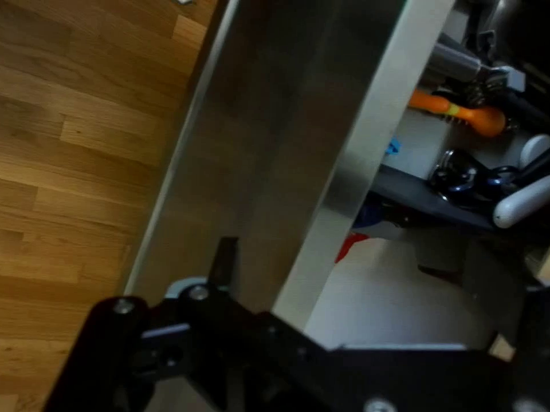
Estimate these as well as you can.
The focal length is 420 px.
Operator: How much farther from the viewer is the spot at (42, 355) than the spot at (139, 31) in inches? Number only.
Robot: 7.5
Operator: How much farther from the viewer is the spot at (80, 236) than the spot at (307, 276) in inches? Number only.
Robot: 32.1
Operator: distance camera the spot at (60, 301)
Measure in inches. Number only.
Robot: 40.5
Operator: Camera distance of the spot at (477, 90) in inches? Number only.
Robot: 12.9
Operator: distance from camera to the spot at (3, 367) in inches? Number only.
Robot: 40.6
Operator: Determine the distance from the spot at (477, 90) to the spot at (80, 236). Measure in inches. Number only.
Robot: 36.1
